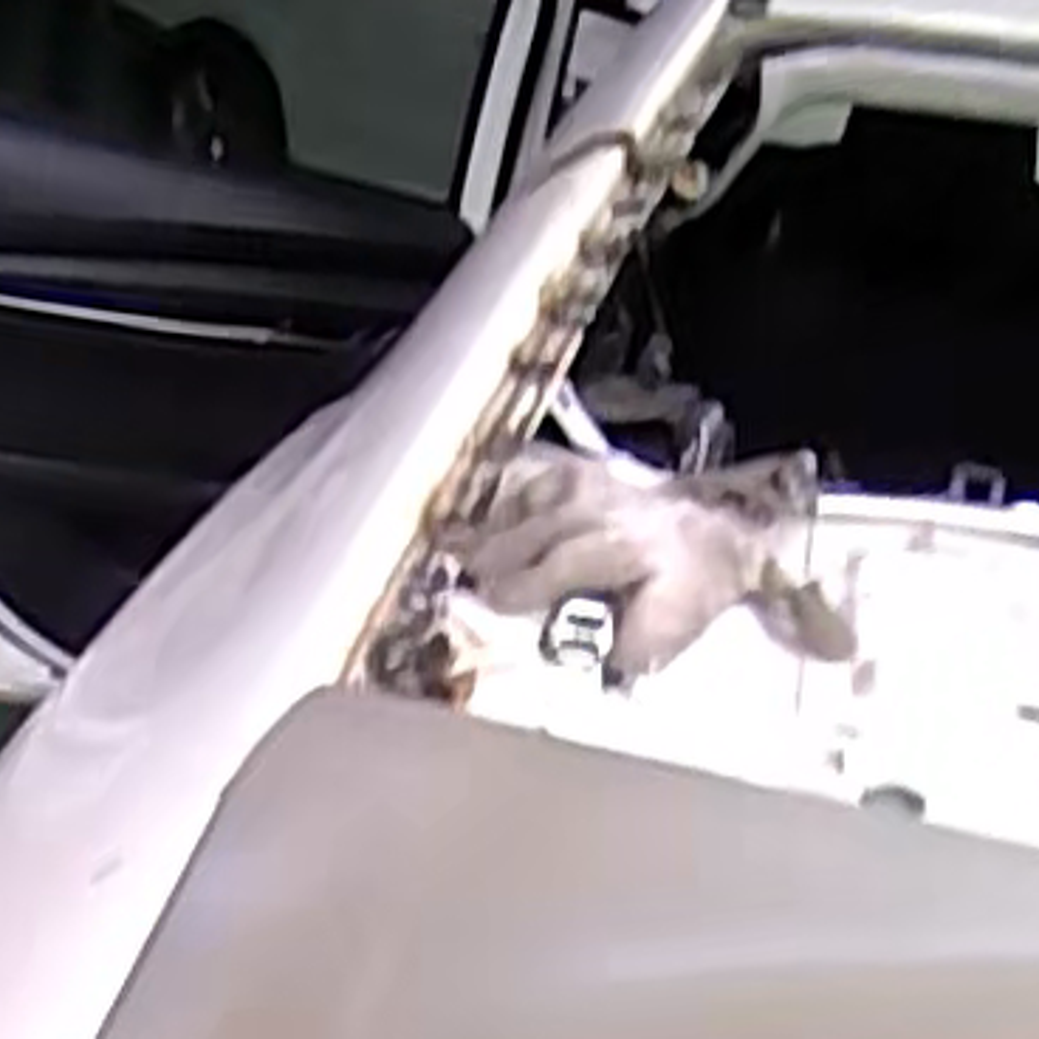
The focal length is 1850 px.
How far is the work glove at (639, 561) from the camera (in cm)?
78.5
